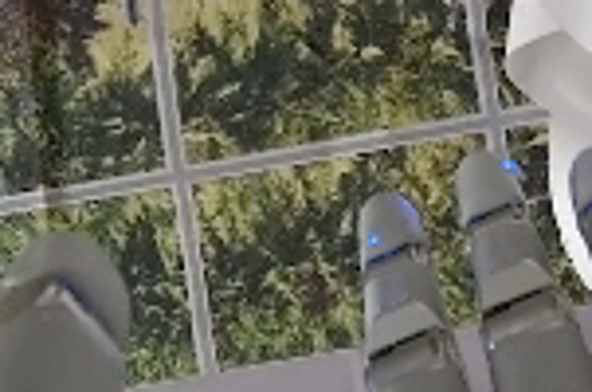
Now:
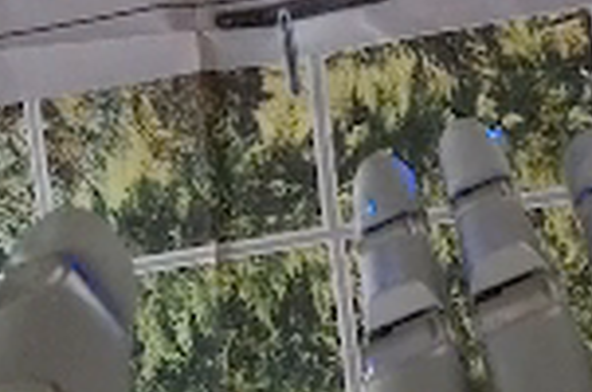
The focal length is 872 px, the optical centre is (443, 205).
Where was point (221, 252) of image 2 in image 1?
[52, 198]
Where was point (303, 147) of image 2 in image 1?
[143, 81]
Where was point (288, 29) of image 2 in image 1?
out of view
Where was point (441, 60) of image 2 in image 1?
out of view
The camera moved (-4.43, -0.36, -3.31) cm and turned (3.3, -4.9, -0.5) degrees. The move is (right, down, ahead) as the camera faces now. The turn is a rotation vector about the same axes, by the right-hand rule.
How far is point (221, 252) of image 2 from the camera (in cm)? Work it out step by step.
Match in image 1: (52, 198)
Lens distortion: small
Without the rotation = (52, 198) rotated by (-3.3, 4.9, 0.5) degrees = (138, 245)
Shift in x = 138 − 221 = -83 px
Pixels from centre = 138 − 443 = -305 px
Depth = (focal length × move right − pixels from centre × move ahead) / shift = (872 × (-4.43) − (-305) × (-3.31)) / (-83) = (-3862.96 − 1009.55) / (-83) = -4872.51 / (-83) = 58.7 cm
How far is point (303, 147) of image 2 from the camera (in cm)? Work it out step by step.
Match in image 1: (143, 81)
Lens distortion: small, but non-square pixels can throw off triangulation
Depth by eye ≈ 59.5 cm
